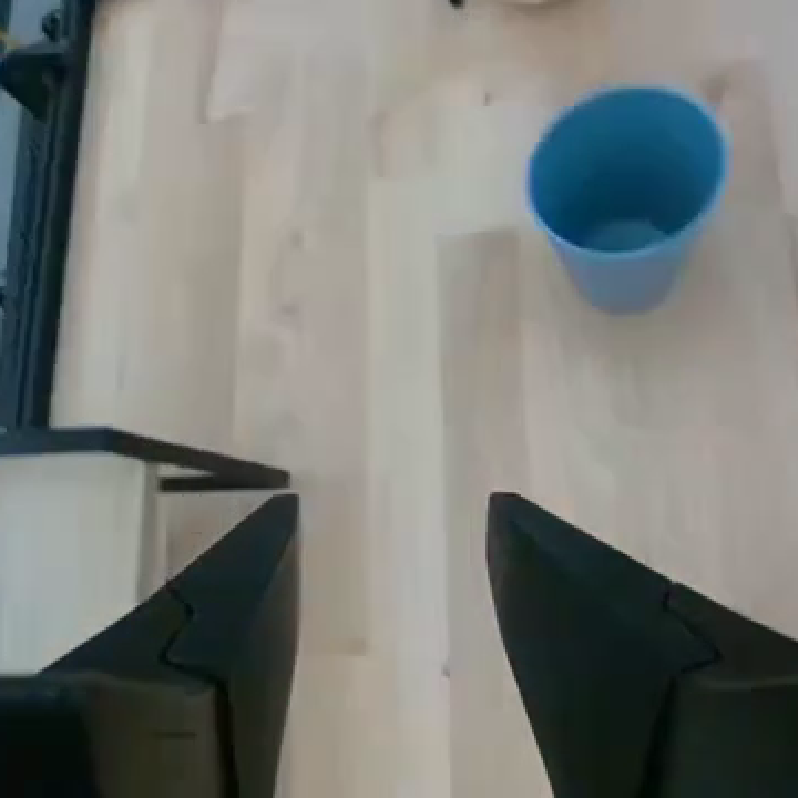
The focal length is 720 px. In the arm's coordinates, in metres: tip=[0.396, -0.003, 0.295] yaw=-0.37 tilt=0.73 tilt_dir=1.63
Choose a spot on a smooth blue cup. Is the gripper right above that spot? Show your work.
Smooth blue cup: pixel (628, 167)
Spot straight below the gripper: (554, 599)
Error right in the image ≈ 0.060 m
Error up in the image ≈ 0.205 m
Image right, in the arm's axes = (cos(yaw), sin(yaw)) = (cos(-0.37), sin(-0.37)) = (0.932, -0.362)
Image up, in the arm's axes = (-sin(yaw), cos(yaw)) = (0.362, 0.932)
Move = error right · image right + error up · image up = 0.060 · (0.932, -0.362) + 0.205 · (0.362, 0.932) = (0.130, 0.169) m
New position = tip + move = (0.396, -0.003) + (0.130, 0.169) = (0.526, 0.166) m
Length of the move = √(0.130² + 0.169²) = 0.213 m
Lined up (within 0.02 m)? 0.213 ≥ 0.02, so no
